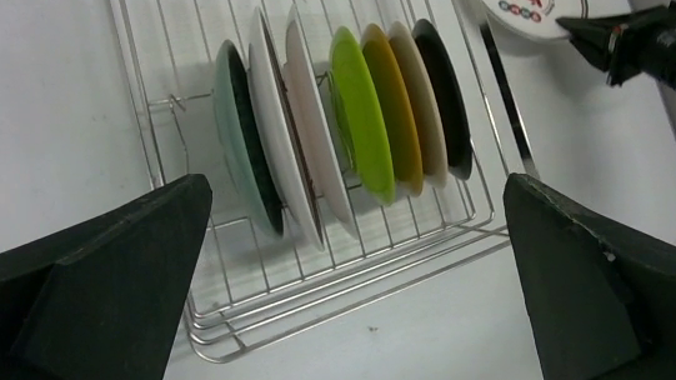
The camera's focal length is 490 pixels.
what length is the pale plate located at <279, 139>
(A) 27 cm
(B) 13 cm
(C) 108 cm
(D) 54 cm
(B) 13 cm

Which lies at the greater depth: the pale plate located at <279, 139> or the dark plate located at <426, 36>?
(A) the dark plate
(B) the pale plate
(A) the dark plate

